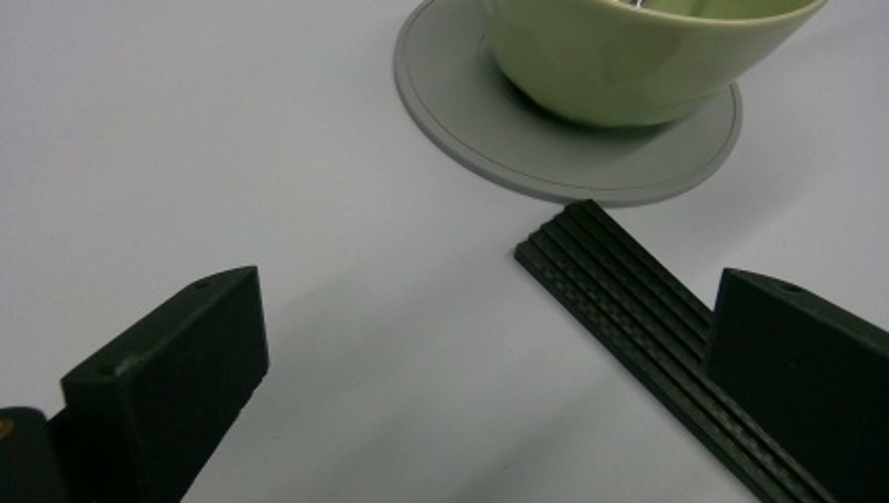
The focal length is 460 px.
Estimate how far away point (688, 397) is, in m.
0.13
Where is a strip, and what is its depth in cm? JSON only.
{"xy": [630, 304], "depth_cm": 14.7}
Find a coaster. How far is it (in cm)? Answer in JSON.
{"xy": [472, 116], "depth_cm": 18.7}
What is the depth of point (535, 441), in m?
0.13
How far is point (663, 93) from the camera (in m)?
0.15
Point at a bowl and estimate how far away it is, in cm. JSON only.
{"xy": [638, 57], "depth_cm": 13.6}
